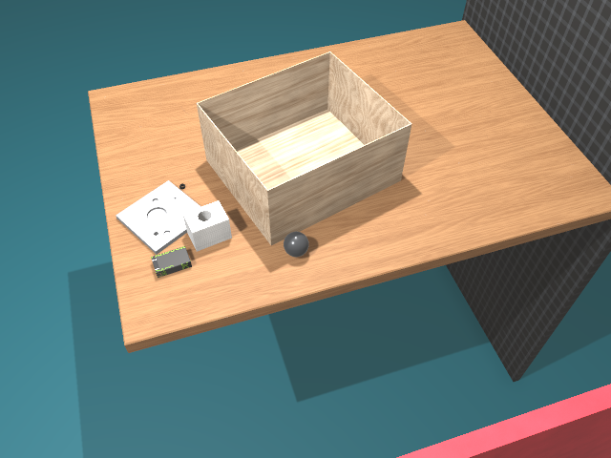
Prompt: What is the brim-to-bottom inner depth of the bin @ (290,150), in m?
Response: 0.139

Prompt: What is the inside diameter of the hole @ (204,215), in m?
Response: 0.023

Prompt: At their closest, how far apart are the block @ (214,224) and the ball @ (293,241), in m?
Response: 0.095

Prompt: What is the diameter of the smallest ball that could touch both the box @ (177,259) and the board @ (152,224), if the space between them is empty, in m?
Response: 0.013

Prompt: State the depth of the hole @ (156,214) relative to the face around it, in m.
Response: 0.005

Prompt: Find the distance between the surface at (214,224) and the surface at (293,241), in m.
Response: 0.135

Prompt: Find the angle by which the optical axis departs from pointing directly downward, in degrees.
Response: 38

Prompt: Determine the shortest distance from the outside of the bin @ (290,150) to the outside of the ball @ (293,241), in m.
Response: 0.012

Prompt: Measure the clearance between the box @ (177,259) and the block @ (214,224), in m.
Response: 0.015

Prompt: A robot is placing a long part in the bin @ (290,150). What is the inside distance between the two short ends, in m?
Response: 0.281

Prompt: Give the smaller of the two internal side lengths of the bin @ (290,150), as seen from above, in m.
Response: 0.242

